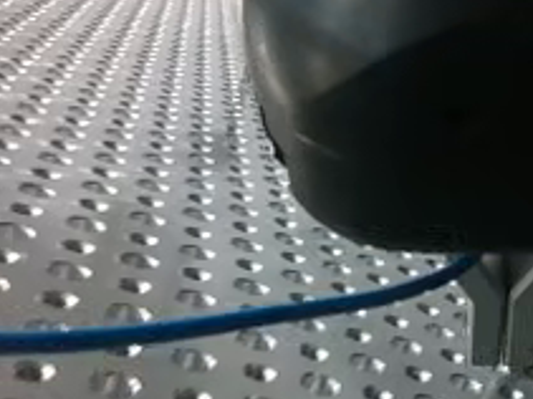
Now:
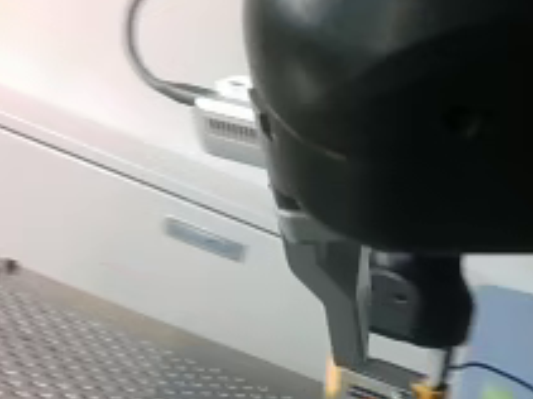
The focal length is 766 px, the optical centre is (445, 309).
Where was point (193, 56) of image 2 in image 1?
out of view
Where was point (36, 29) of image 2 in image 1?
out of view
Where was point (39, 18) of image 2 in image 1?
out of view
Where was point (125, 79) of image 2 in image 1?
out of view
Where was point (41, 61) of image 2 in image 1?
out of view
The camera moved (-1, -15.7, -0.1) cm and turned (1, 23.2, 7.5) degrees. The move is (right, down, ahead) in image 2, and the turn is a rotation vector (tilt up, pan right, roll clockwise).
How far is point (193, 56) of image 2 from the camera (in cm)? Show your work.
Same point in image 1: out of view, so can't triangulate
Estimated depth ≈ 128.5 cm
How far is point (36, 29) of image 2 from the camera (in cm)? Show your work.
Same point in image 1: out of view, so can't triangulate
Estimated depth ≈ 127.5 cm
